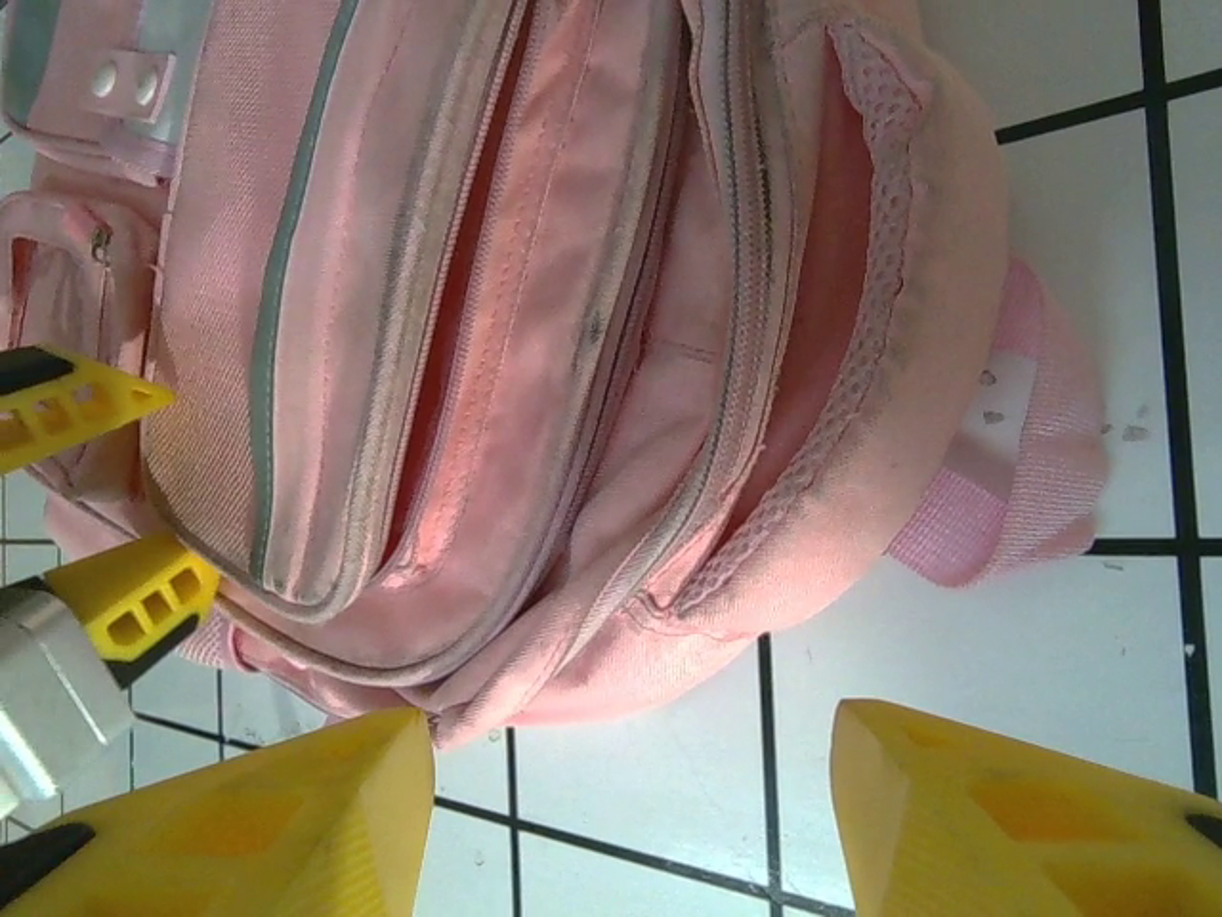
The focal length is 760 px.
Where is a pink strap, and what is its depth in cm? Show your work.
Location: (974, 530)
Endpoints: (974, 582), (1078, 339)
Size in the image = √((1078 - 974)² + (582 - 339)²) = 264 px
Physical size ≈ 6.2 cm
Depth = focal length · physical size / size in the image = 760 · 6.2 / 264 = 17.8 cm
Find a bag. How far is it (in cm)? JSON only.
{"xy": [579, 325], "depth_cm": 18.1}
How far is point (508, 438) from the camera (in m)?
0.20
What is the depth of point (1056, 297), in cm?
17.7
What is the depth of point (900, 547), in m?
0.19
